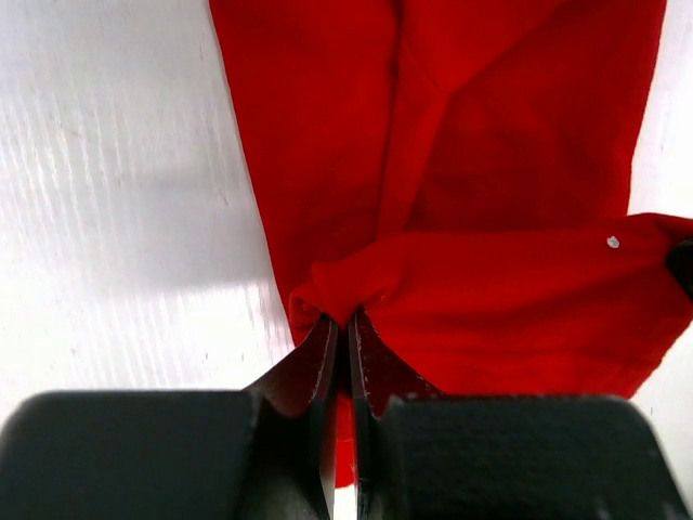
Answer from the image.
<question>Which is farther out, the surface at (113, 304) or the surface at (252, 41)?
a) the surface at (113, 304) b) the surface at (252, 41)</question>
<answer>a</answer>
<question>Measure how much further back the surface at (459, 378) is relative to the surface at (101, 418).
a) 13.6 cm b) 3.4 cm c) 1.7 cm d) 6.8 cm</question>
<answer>a</answer>
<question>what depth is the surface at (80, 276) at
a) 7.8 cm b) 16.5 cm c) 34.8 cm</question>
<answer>b</answer>
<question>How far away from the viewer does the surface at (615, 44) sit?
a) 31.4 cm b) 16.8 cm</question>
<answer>b</answer>
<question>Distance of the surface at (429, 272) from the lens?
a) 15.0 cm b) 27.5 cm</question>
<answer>a</answer>
